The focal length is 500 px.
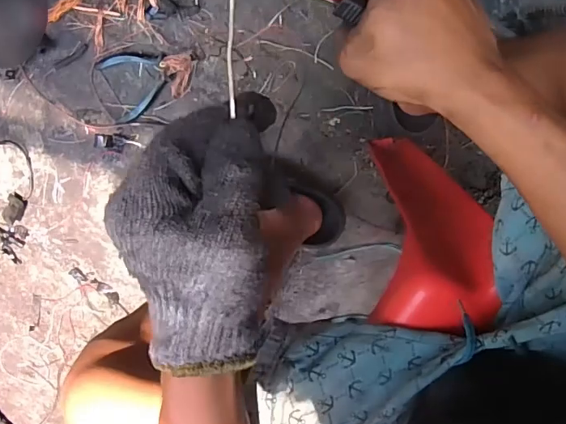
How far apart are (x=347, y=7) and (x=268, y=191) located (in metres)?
0.107

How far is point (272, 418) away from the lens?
33.6cm

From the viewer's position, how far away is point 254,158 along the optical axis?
9.40 inches

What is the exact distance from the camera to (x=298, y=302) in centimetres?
82.7

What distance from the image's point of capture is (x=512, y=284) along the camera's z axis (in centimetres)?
34.9

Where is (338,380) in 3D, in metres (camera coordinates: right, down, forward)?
(0.040, 0.127, 0.358)

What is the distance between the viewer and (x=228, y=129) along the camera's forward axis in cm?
24.0

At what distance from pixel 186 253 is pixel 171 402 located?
9.6 centimetres

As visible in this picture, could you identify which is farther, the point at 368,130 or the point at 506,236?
the point at 368,130

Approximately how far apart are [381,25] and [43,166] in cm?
68.9

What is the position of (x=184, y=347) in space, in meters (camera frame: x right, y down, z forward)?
(-0.051, 0.066, 0.241)

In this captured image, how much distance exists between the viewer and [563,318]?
0.304 metres

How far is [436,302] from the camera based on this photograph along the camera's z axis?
0.373 meters

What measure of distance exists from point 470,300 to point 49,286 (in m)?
0.743

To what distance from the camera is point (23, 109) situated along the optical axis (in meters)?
0.740

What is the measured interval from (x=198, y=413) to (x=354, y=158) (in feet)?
1.800

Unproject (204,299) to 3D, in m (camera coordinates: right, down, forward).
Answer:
(-0.038, 0.040, 0.232)

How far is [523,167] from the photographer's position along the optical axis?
0.771 feet

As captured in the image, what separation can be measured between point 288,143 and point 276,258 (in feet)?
0.653
